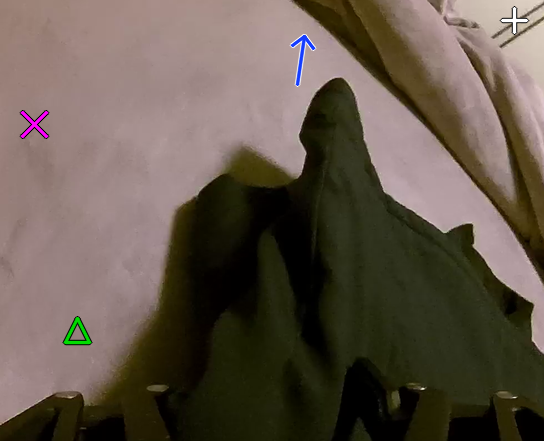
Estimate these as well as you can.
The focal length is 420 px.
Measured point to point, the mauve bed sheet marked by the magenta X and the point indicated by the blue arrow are 37 cm apart.
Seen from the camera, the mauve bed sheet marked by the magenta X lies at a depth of 19 cm.
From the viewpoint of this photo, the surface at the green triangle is 16 cm away.
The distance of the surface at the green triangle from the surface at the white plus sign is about 214 cm.
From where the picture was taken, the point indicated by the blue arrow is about 48 cm away.
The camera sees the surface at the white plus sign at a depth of 157 cm.
